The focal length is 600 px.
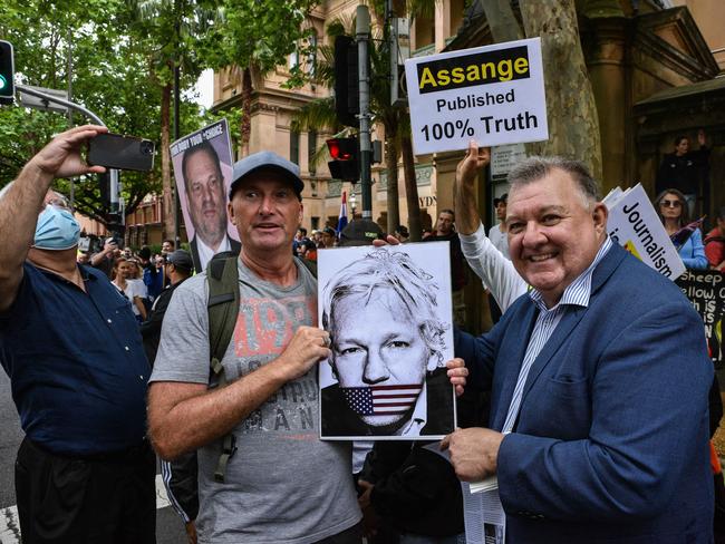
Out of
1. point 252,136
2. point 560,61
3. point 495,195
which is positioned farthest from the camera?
point 252,136

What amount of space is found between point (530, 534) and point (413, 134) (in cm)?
238

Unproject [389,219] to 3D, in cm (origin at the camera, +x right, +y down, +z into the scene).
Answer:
(77, -150, 1686)

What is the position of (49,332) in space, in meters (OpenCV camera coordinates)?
(-1.29, 0.25, 2.46)

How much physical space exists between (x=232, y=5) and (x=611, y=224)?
935 centimetres

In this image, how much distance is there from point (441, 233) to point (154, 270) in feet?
27.0

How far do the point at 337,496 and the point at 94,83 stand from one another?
103ft

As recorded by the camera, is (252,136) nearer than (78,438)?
No

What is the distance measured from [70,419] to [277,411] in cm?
113

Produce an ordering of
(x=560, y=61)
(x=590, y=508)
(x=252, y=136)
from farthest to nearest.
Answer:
(x=252, y=136) → (x=560, y=61) → (x=590, y=508)

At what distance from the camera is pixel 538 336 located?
1.80m

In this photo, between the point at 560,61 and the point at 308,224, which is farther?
the point at 308,224

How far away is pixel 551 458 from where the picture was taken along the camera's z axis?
143cm

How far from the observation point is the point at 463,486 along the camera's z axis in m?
1.93

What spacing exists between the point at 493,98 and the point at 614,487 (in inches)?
93.4

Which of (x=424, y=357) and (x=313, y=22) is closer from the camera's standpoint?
(x=424, y=357)

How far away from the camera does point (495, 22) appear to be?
5.89 meters

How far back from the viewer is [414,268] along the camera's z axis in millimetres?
2004

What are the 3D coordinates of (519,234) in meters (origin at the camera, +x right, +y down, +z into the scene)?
(0.46, -0.11, 1.76)

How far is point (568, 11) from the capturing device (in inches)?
191

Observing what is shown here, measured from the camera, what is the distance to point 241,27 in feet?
35.7

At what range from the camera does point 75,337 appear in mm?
2525

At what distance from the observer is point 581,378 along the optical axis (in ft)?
4.86
